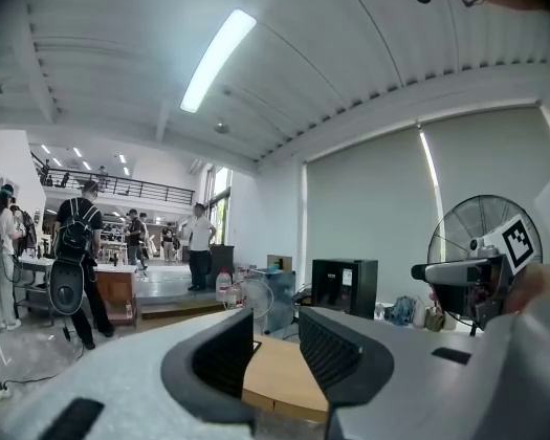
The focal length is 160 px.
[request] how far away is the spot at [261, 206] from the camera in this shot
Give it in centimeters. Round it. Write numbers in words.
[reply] Three hundred twenty-one centimetres
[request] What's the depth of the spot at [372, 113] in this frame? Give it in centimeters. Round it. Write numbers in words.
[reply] One hundred sixty centimetres
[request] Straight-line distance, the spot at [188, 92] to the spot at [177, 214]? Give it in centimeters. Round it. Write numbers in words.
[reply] Five hundred forty-three centimetres
